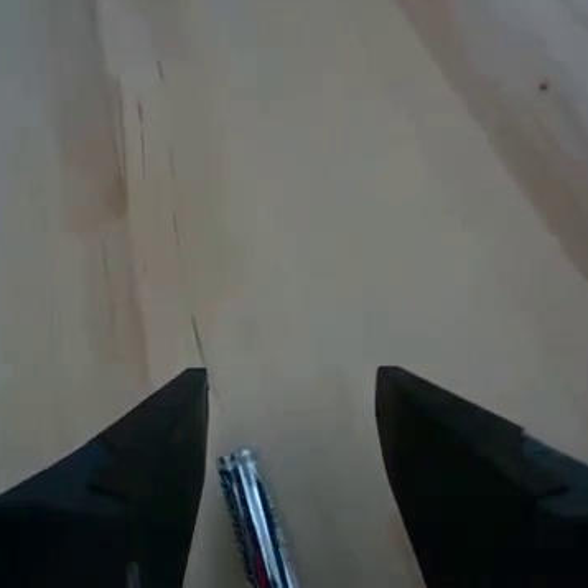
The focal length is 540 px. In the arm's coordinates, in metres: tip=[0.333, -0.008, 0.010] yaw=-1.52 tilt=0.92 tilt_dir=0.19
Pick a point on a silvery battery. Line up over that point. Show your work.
Silvery battery: at (261, 539)
Where the gripper would land: (296, 420)
Error right in the picture ~ -0.008 m
Error up in the picture ~ -0.026 m
Picture right, in the arm's axes = (cos(yaw), sin(yaw)) = (cos(-1.52), sin(-1.52)) = (0.051, -0.999)
Picture up, in the arm's axes = (-sin(yaw), cos(yaw)) = (0.999, 0.051)
Move = error right * picture right + error up * picture up = -0.008 * (0.051, -0.999) + (-0.026) * (0.999, 0.051) = (-0.026, 0.007) m
New position = tip + move = (0.333, -0.008) + (-0.026, 0.007) = (0.307, -0.001) m
Distance to move = sqrt((-0.026)**2 + 0.007**2) = 0.027 m
Lined up before the move (within 0.02 m)? 0.027 >= 0.02, so no
